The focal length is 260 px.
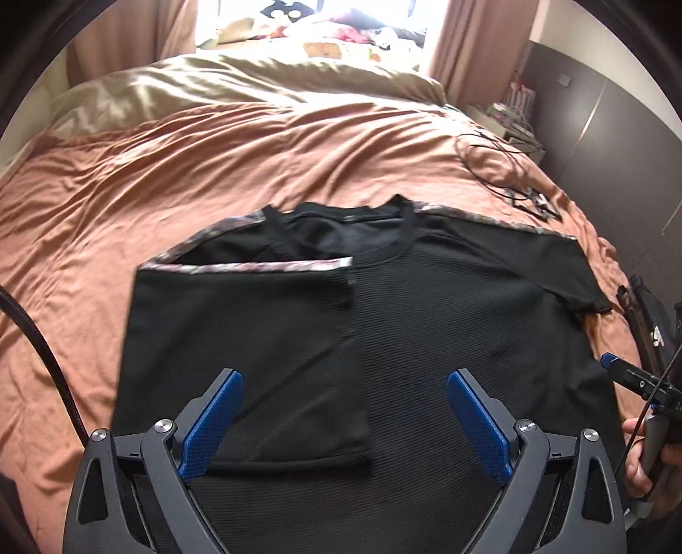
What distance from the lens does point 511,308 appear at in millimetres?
262

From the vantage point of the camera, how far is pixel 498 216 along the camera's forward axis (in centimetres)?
39.5

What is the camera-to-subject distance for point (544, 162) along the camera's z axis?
3.619ft

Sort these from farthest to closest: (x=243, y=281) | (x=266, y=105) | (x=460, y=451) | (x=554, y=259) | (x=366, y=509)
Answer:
(x=266, y=105)
(x=554, y=259)
(x=243, y=281)
(x=460, y=451)
(x=366, y=509)

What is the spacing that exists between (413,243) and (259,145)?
0.965 ft

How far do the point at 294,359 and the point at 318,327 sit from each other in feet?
0.118

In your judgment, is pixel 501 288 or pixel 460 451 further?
pixel 501 288

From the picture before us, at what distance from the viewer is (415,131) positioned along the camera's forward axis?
473mm

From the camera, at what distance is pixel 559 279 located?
31.2 cm

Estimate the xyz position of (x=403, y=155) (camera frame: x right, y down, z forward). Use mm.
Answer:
(112, -257, 425)

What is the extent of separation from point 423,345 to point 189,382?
0.668 ft

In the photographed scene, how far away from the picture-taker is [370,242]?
301 mm

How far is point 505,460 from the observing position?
5.6cm

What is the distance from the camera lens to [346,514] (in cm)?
13.7

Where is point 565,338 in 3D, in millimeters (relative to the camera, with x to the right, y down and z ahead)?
(286, 55, 241)

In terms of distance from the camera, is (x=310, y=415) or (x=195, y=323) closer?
(x=310, y=415)

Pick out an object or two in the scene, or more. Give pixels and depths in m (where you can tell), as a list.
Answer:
- rumpled rust-orange bedspread (149, 179): 0.304 m
- thick black cable (47, 362)

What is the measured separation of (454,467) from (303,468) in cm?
11.8
